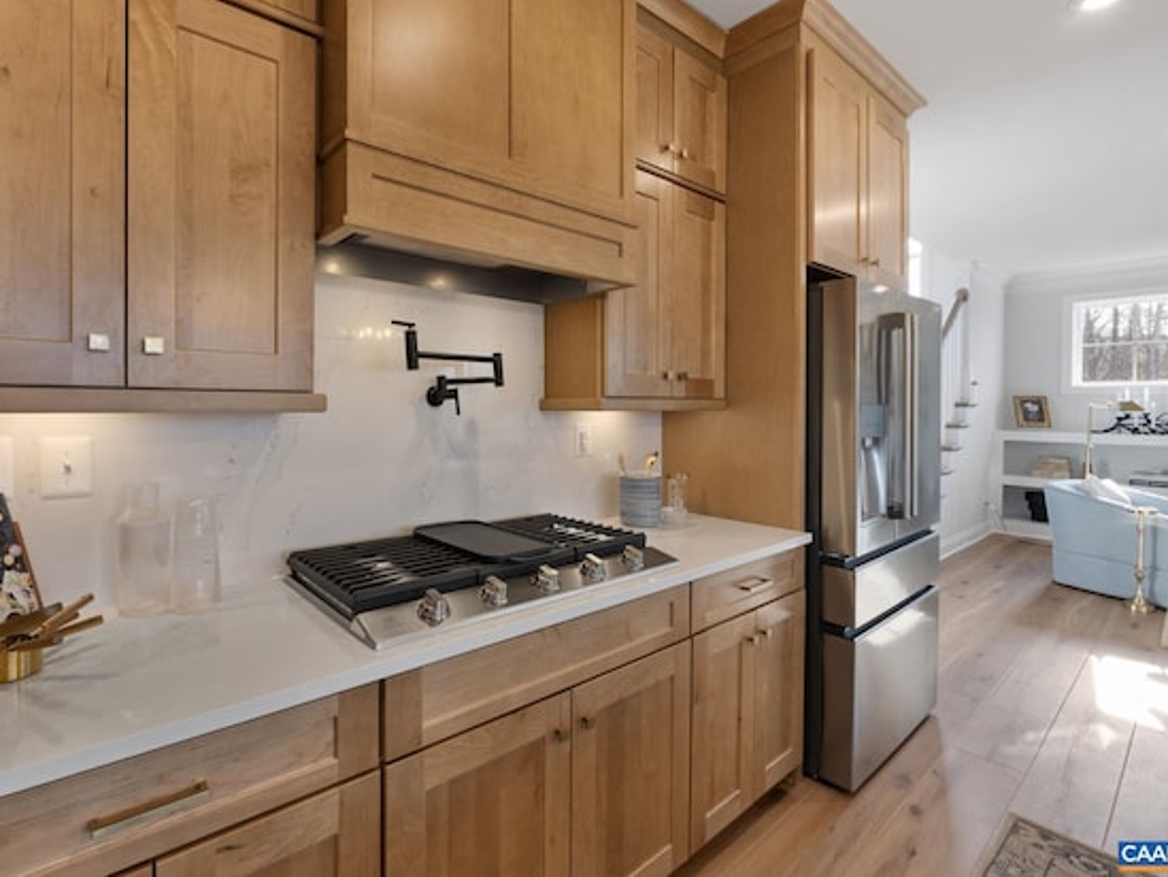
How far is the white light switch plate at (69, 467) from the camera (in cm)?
127.2
